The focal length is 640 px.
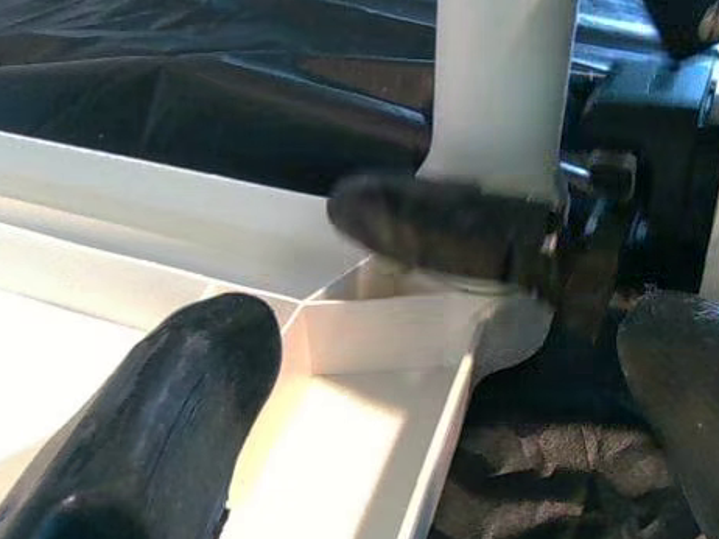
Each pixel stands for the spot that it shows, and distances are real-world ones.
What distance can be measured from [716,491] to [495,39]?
99mm

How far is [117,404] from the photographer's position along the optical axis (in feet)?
0.222

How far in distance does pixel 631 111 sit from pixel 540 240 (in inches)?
1.30

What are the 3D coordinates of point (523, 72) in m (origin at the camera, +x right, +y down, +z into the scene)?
(0.037, -0.044, 0.137)

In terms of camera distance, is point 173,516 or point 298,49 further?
point 298,49

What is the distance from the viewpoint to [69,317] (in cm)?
20.8

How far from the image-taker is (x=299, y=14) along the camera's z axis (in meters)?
0.398

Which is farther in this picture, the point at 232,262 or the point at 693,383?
the point at 232,262

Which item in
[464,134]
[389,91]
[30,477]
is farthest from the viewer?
[389,91]

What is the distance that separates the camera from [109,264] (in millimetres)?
196

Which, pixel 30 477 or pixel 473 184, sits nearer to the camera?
pixel 30 477

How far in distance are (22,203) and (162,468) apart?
0.666ft

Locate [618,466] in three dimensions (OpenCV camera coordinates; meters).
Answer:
(0.069, 0.053, 0.165)

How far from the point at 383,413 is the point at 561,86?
0.096m

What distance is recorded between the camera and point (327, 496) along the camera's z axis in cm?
15.6

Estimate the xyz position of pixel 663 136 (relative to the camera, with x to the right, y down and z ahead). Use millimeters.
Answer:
(63, -27, 125)

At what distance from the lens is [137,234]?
220 mm

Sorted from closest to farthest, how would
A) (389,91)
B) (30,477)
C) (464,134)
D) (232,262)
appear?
(30,477) → (464,134) → (232,262) → (389,91)

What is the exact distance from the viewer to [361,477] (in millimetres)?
159

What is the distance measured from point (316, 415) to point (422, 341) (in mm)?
35

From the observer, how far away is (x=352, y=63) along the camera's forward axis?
33.4 cm

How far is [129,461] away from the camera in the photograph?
0.062 m

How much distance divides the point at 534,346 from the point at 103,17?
1.180ft
